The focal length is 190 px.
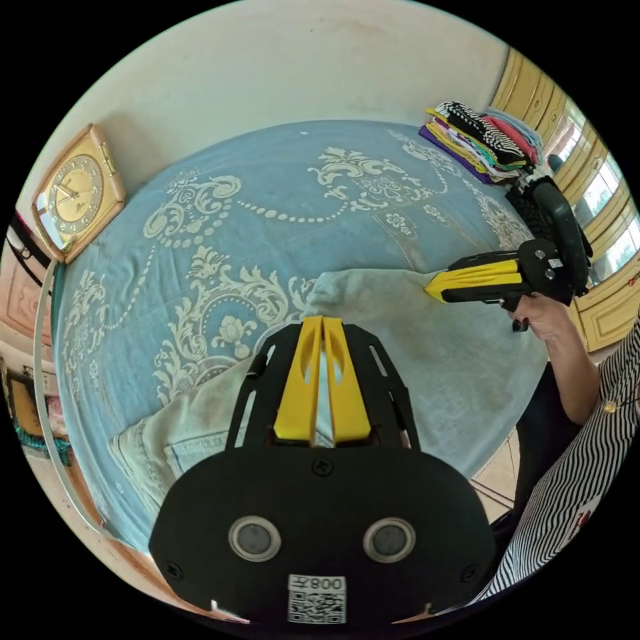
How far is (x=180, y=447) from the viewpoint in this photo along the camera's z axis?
0.412 feet

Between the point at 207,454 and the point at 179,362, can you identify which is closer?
the point at 207,454

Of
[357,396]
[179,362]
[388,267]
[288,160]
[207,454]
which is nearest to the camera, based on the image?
[357,396]

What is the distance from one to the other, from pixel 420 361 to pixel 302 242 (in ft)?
0.685

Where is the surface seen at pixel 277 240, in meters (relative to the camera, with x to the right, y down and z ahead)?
(-0.062, -0.118, 0.236)

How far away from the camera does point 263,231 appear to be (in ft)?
0.785

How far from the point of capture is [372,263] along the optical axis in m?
0.233

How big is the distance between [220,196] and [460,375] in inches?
18.16

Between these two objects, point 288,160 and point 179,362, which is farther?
point 288,160

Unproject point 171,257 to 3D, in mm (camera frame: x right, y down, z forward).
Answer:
(-236, -108, 222)

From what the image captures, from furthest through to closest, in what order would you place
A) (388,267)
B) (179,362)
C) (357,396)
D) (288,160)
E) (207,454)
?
1. (288,160)
2. (388,267)
3. (179,362)
4. (207,454)
5. (357,396)

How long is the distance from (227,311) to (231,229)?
13.3 centimetres

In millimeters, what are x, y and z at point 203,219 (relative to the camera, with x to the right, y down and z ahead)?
(-199, -178, 243)

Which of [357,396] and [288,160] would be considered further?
[288,160]

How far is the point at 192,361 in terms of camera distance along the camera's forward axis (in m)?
0.186

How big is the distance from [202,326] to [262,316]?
3.05 inches

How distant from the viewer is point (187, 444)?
0.418ft

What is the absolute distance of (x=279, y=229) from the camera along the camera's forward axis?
241 mm

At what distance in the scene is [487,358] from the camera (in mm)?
187

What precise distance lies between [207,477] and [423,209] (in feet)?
1.378

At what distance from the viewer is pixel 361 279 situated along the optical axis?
0.197 meters

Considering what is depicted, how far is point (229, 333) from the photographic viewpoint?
0.198m

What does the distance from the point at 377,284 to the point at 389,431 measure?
0.169 metres
